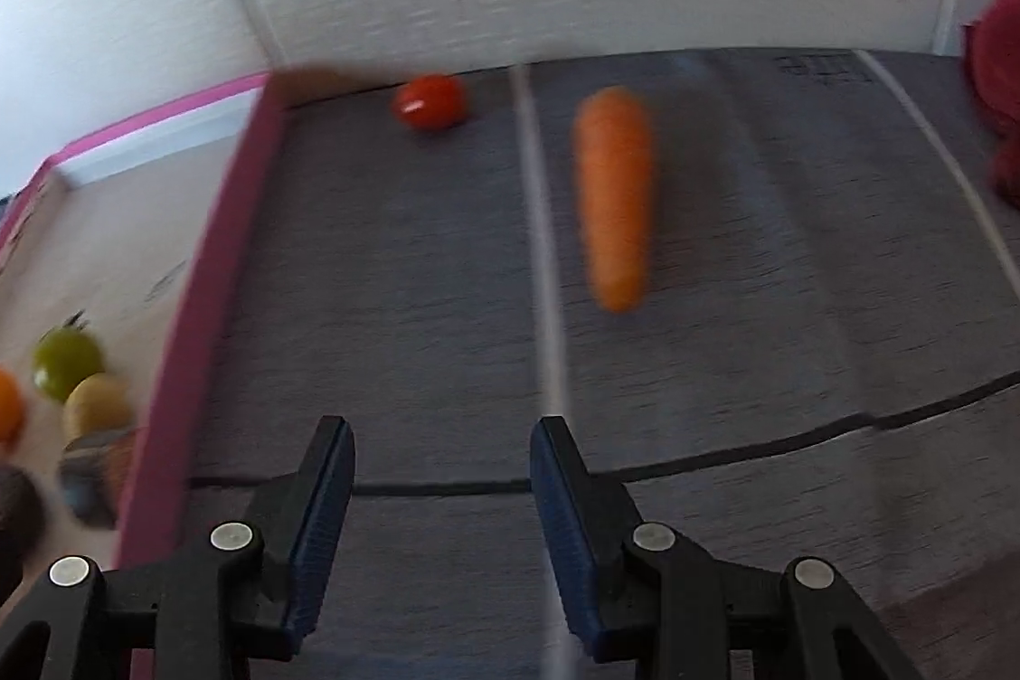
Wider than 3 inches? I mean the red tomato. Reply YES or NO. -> NO.
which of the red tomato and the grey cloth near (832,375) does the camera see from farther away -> The red tomato.
